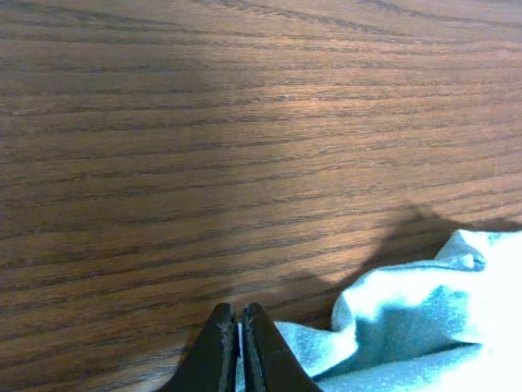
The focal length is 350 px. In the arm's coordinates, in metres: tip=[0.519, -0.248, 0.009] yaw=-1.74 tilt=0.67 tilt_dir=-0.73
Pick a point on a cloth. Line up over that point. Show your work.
Cloth: at (460, 321)
Where the gripper would land: (220, 311)
Offset right in the picture ≈ 0.079 m
Offset up in the picture ≈ -0.006 m
Picture right, in the arm's axes = (cos(yaw), sin(yaw)) = (cos(-1.74), sin(-1.74)) = (-0.168, -0.986)
Picture up, in the arm's axes = (-sin(yaw), cos(yaw)) = (0.986, -0.168)
Move = offset right · picture right + offset up · picture up = 0.079 · (-0.168, -0.986) + (-0.006) · (0.986, -0.168) = (-0.019, -0.077) m
Goal = tip + move = (0.519, -0.248) + (-0.019, -0.077) = (0.500, -0.325) m
Distance to move = √((-0.019)² + (-0.077)²) = 0.079 m
Lined up to begin with (within 0.02 m)? 0.079 ≥ 0.02, so no
